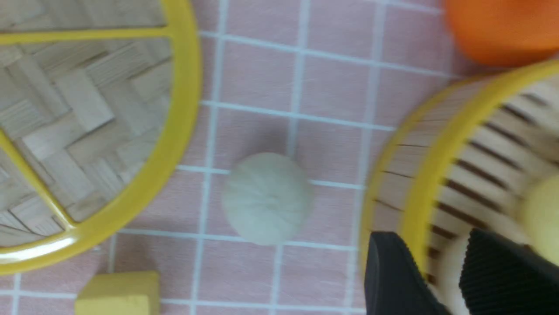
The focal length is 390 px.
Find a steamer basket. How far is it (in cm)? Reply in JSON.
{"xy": [470, 151], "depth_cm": 22.9}
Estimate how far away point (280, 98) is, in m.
0.236
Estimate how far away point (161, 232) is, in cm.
22.9
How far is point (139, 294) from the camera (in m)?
0.196
